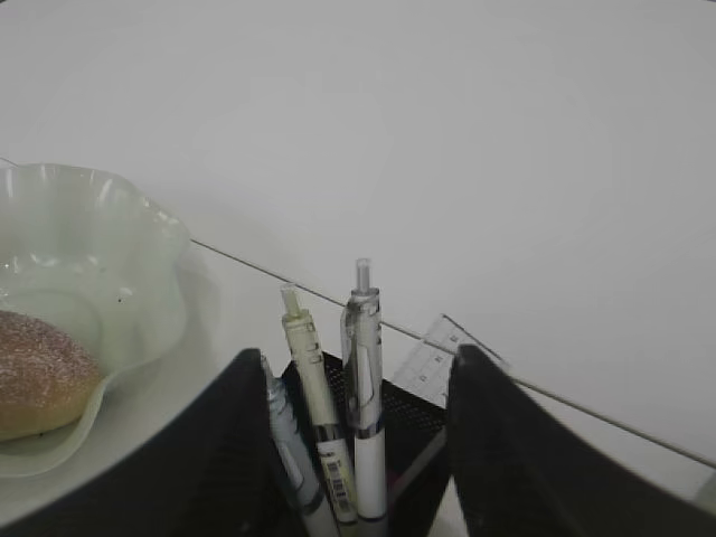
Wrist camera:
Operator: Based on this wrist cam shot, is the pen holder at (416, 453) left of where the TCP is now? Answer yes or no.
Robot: no
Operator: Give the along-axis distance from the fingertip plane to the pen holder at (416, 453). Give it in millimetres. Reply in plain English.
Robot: The gripper's remaining advance to be level with the pen holder at (416, 453) is 62 millimetres.
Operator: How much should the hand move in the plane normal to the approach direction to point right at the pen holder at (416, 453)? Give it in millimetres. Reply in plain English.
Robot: To center the pen holder at (416, 453) on the tool axis, the gripper moves 25 millimetres to the right and 89 millimetres down.
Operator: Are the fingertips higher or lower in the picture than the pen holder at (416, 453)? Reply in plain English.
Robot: The fingertips are higher in the picture.
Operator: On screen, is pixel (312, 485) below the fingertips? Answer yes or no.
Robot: Yes.
